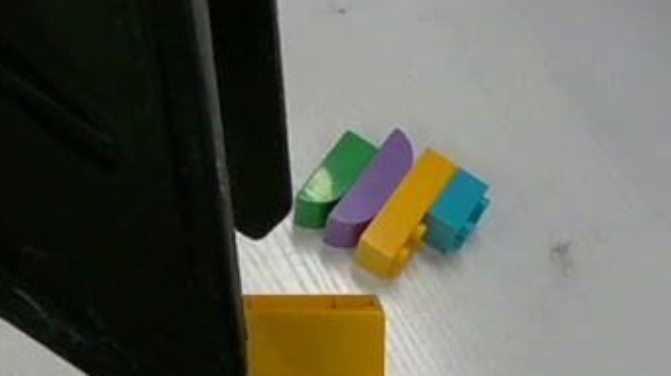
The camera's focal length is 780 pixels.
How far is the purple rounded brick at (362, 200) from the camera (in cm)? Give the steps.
True size ≈ 6.6 cm
Edges: (331, 244), (407, 140)
Size in pixels = √((407 - 331)² + (244 - 140)²) = 129 px
Distance from the camera = focal length · true size / size in pixels = 780 · 6.6 / 129 = 39.9 cm
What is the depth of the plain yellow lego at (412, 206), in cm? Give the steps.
True size ≈ 6.9 cm
Edges: (369, 269), (446, 159)
Size in pixels = √((446 - 369)² + (269 - 159)²) = 134 px
Distance from the camera = focal length · true size / size in pixels = 780 · 6.9 / 134 = 40.2 cm
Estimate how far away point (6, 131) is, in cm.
7.9
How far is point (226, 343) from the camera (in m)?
0.093
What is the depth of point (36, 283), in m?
0.088
